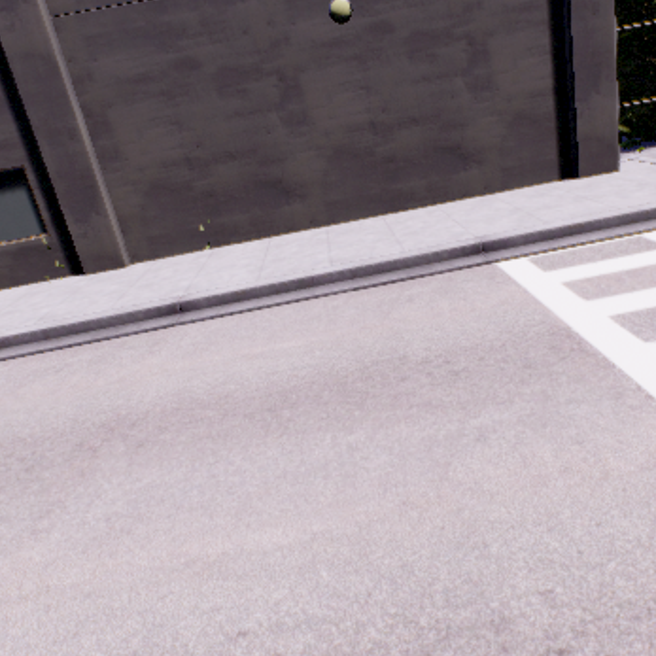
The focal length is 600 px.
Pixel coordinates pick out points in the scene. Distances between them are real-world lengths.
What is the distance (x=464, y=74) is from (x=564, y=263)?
582cm

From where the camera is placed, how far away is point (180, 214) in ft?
43.8

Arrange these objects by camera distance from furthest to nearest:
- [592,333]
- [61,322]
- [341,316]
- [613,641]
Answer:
[61,322], [341,316], [592,333], [613,641]

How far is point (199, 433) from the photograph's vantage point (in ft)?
20.0

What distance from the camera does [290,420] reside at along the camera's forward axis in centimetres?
594

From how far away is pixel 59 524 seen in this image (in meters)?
5.12

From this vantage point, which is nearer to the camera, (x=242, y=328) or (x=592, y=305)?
(x=592, y=305)

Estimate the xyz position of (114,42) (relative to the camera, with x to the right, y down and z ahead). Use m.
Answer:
(-4.11, -5.59, 12.20)

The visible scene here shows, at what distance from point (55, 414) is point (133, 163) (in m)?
7.27

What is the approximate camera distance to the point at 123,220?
13377mm

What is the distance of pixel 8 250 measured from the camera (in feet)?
44.5

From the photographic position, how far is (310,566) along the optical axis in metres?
4.00

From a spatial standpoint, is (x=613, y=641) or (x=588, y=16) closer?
(x=613, y=641)

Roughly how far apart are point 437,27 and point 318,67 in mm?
2552

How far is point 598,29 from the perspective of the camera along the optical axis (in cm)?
1200

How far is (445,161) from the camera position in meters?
13.1

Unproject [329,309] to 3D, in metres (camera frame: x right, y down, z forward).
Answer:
(0.06, -0.28, 8.90)

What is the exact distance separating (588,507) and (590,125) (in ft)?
36.4

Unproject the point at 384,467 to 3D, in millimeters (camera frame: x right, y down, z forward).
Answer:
(475, 1124, 4847)

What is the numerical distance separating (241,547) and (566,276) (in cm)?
590

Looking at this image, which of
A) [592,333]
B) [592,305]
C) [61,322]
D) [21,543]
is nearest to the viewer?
[21,543]

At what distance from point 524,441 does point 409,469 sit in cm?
96

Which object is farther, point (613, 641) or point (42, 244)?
point (42, 244)
